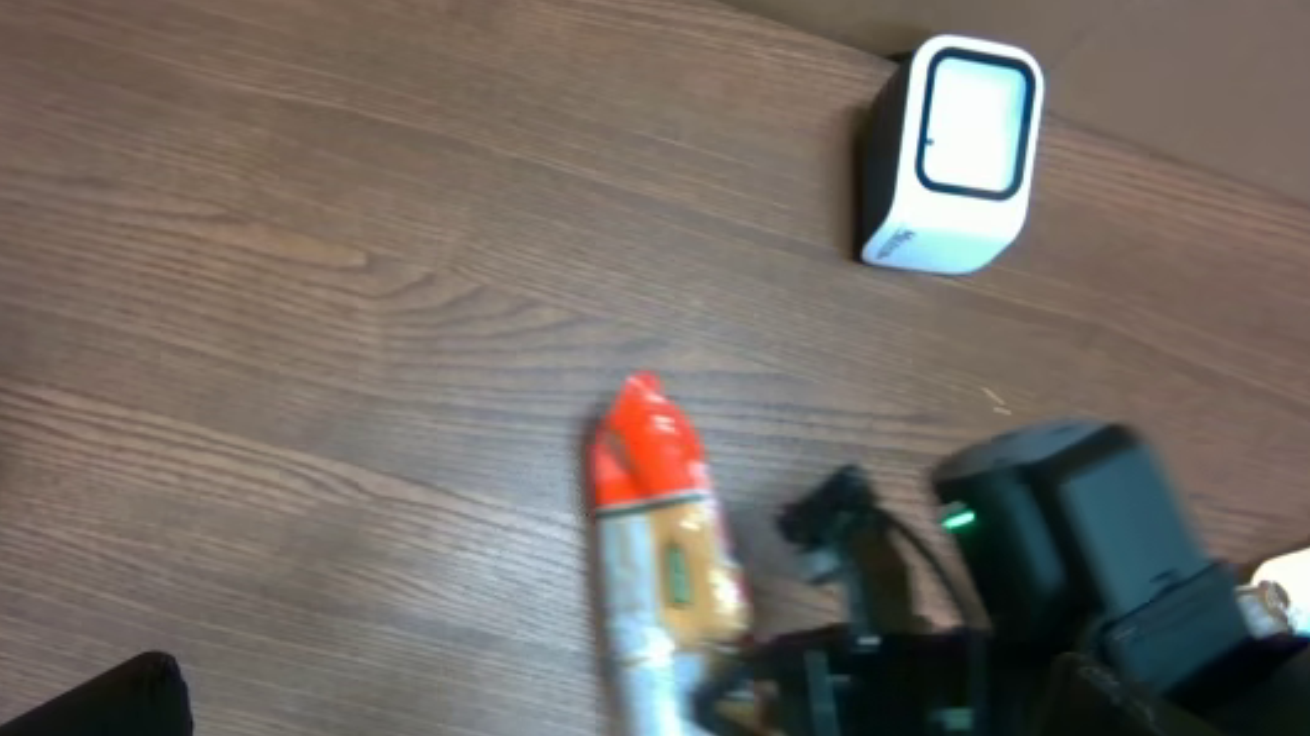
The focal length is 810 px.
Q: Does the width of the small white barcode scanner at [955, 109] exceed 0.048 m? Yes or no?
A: yes
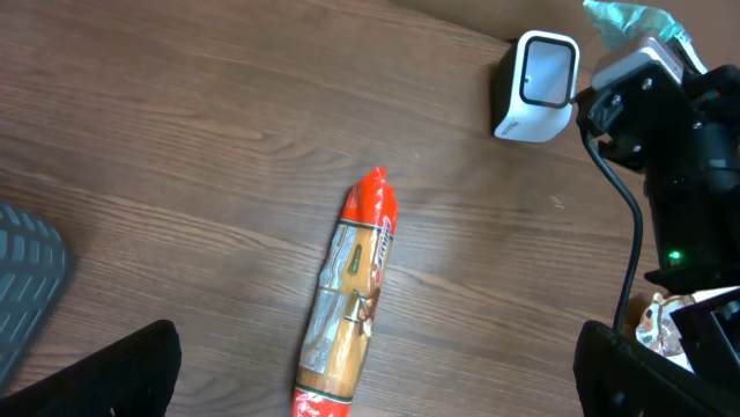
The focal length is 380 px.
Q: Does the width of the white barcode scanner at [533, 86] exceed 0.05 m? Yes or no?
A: yes
